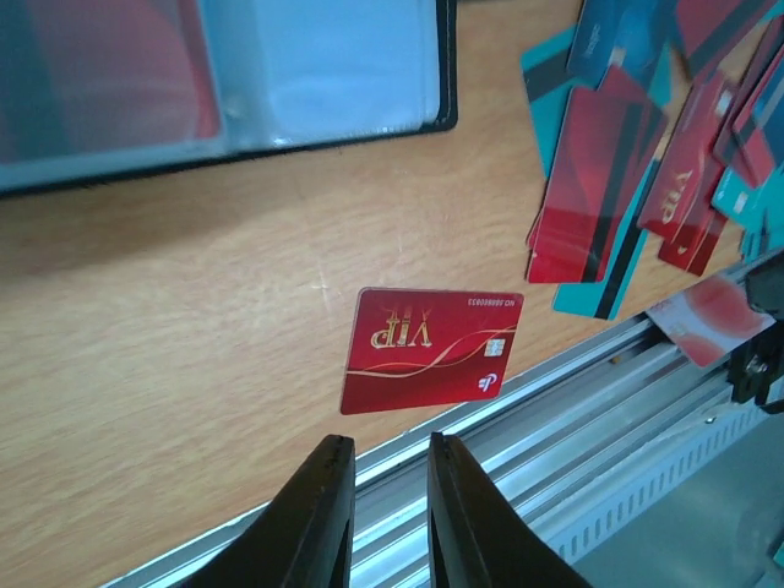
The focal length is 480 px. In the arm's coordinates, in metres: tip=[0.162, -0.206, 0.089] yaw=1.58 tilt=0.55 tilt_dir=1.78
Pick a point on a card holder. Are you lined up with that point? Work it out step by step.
Card holder: at (118, 88)
Where the gripper would land: (266, 315)
Gap right in the image ≈ -0.034 m
Gap up in the image ≈ 0.070 m
Image right, in the arm's axes = (cos(yaw), sin(yaw)) = (cos(1.58), sin(1.58)) = (-0.009, 1.000)
Image up, in the arm's axes = (-sin(yaw), cos(yaw)) = (-1.000, -0.009)
Move = gap right · image right + gap up · image up = -0.034 · (-0.009, 1.000) + 0.070 · (-1.000, -0.009) = (-0.070, -0.035) m
Target = tip + move = (0.162, -0.206) + (-0.070, -0.035) = (0.092, -0.241) m
Length of the move = √((-0.070)² + (-0.035)²) = 0.078 m
Lined up (within 0.02 m)? 0.078 ≥ 0.02, so no
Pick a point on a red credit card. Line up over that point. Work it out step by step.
Red credit card: at (429, 348)
Where the gripper would land: (266, 315)
Gap right in the image ≈ 0.067 m
Gap up in the image ≈ -0.029 m
Image right, in the arm's axes = (cos(yaw), sin(yaw)) = (cos(1.58), sin(1.58)) = (-0.009, 1.000)
Image up, in the arm's axes = (-sin(yaw), cos(yaw)) = (-1.000, -0.009)
Move = gap right · image right + gap up · image up = 0.067 · (-0.009, 1.000) + (-0.029) · (-1.000, -0.009) = (0.028, 0.067) m
Target = tip + move = (0.162, -0.206) + (0.028, 0.067) = (0.190, -0.139) m
Length of the move = √(0.028² + 0.067²) = 0.073 m
Lined up already (within 0.02 m)? 0.073 ≥ 0.02, so no
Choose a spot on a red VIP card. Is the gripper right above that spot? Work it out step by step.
Red VIP card: at (687, 162)
Where the gripper would land: (266, 315)
Gap right in the image ≈ 0.223 m
Gap up in the image ≈ 0.043 m
Image right, in the arm's axes = (cos(yaw), sin(yaw)) = (cos(1.58), sin(1.58)) = (-0.009, 1.000)
Image up, in the arm's axes = (-sin(yaw), cos(yaw)) = (-1.000, -0.009)
Move = gap right · image right + gap up · image up = 0.223 · (-0.009, 1.000) + 0.043 · (-1.000, -0.009) = (-0.045, 0.223) m
Target = tip + move = (0.162, -0.206) + (-0.045, 0.223) = (0.117, 0.017) m
Length of the move = √((-0.045)² + 0.223²) = 0.227 m
Lined up (within 0.02 m)? 0.227 ≥ 0.02, so no
